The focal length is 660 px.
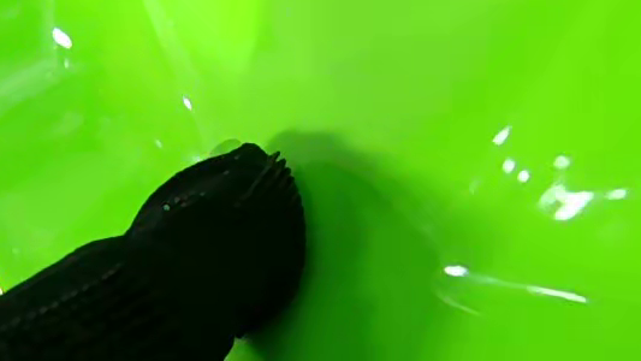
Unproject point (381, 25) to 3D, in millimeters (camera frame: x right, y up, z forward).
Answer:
(9, 23, 102)

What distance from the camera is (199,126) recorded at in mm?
131

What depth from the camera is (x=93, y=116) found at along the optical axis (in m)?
0.14

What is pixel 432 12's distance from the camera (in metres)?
0.10

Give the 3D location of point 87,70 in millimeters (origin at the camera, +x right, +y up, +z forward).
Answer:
(-49, 23, 137)

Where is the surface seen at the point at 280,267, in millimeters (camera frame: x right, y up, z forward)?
(-6, -13, 97)

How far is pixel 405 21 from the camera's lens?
0.325ft

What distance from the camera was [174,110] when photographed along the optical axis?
133mm

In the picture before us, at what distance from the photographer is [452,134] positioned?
0.10 meters

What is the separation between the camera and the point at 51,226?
0.13 meters

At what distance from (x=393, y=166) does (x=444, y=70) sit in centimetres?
1.6

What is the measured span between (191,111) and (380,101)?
0.04 meters

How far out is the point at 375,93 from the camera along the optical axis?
0.10 meters

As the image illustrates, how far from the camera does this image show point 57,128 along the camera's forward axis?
134mm
